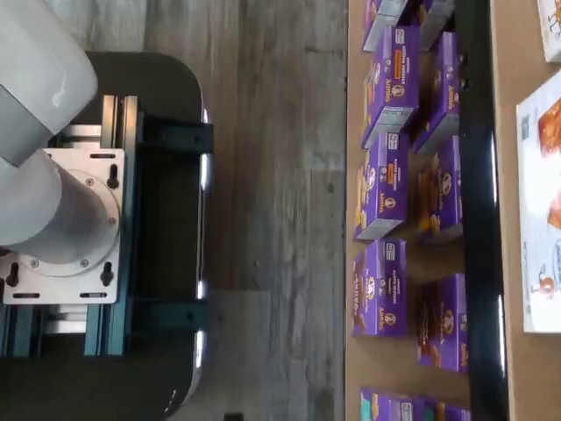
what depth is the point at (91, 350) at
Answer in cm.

62 cm

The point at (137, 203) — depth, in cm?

67 cm

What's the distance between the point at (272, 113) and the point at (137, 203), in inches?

20 in

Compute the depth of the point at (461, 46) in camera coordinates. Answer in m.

0.41 m

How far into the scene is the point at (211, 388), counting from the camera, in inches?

39 in

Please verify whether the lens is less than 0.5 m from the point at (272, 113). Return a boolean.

false

